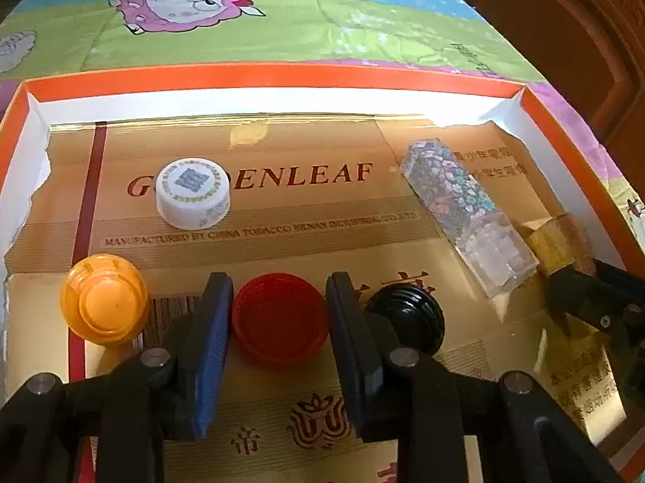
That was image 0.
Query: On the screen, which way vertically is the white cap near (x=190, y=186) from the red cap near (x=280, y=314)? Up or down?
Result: up
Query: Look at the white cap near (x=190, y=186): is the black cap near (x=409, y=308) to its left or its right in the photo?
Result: right
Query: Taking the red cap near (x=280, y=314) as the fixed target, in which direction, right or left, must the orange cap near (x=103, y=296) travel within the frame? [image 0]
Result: right
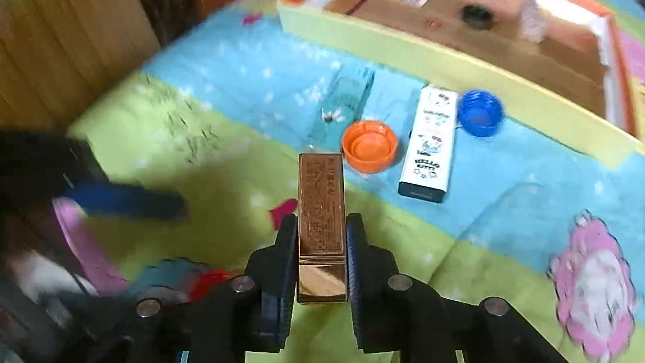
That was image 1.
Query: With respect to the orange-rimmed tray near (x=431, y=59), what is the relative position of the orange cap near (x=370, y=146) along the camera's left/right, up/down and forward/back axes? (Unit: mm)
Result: left 45 millimetres, then down 57 millimetres, then back 20 millimetres
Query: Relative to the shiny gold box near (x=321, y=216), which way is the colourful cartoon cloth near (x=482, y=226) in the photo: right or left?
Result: right
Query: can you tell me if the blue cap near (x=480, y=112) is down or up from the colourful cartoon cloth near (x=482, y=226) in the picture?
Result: up
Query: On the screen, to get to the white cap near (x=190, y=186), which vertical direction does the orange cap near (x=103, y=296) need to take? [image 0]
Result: up
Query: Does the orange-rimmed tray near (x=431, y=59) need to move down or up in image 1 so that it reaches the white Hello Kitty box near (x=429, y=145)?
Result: down
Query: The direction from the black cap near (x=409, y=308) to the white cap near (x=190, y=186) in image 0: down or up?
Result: up
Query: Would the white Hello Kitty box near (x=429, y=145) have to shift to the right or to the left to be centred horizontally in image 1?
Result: left
